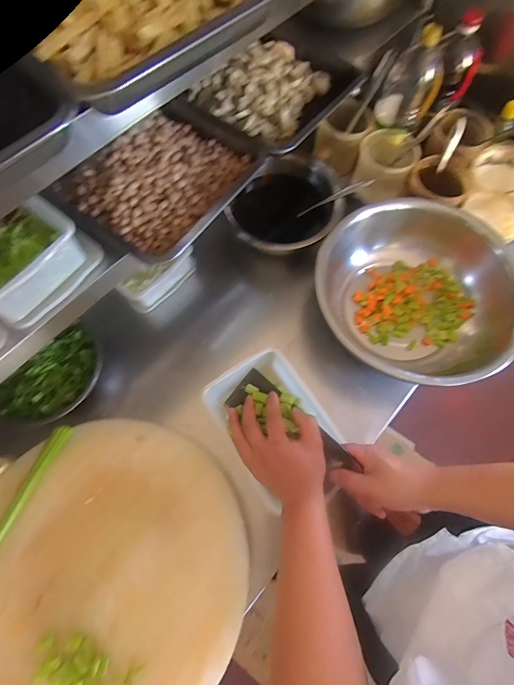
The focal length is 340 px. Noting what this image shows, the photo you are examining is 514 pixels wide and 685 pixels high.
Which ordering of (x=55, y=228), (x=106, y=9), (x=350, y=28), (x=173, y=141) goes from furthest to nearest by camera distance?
(x=350, y=28), (x=173, y=141), (x=55, y=228), (x=106, y=9)

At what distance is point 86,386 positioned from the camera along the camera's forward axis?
0.648 m

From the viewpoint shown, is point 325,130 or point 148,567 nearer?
point 148,567

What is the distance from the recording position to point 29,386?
62.2cm

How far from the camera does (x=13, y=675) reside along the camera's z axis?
490 millimetres

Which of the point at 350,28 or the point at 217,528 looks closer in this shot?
the point at 217,528

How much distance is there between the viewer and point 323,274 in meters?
0.631

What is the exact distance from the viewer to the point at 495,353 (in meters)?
0.725

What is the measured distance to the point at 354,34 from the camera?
0.741 meters

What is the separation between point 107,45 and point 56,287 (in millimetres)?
325

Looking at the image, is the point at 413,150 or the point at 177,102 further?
the point at 413,150

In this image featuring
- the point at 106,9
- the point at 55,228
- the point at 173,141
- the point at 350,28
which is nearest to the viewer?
the point at 106,9

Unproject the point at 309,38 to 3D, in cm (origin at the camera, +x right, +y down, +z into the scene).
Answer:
(11.8, -68.6, 75.6)

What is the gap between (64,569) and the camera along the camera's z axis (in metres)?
0.543

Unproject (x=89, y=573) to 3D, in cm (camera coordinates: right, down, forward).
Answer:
(-27.0, 37.3, 54.3)

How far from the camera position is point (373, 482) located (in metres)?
0.456

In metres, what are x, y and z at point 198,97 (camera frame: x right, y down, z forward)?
(-0.109, -0.460, 0.630)

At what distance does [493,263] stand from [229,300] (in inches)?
22.68

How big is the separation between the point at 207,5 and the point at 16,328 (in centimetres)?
49.0

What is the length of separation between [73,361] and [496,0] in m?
1.221

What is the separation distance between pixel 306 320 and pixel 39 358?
1.973ft

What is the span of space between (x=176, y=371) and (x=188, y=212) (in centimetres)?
36.9

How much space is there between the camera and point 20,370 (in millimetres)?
627
